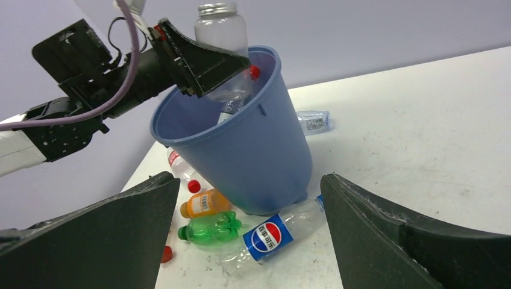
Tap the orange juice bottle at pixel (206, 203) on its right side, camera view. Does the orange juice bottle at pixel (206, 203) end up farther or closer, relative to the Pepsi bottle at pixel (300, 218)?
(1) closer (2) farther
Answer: 2
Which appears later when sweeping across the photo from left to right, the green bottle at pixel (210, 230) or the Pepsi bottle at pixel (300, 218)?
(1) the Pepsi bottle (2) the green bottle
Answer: 1
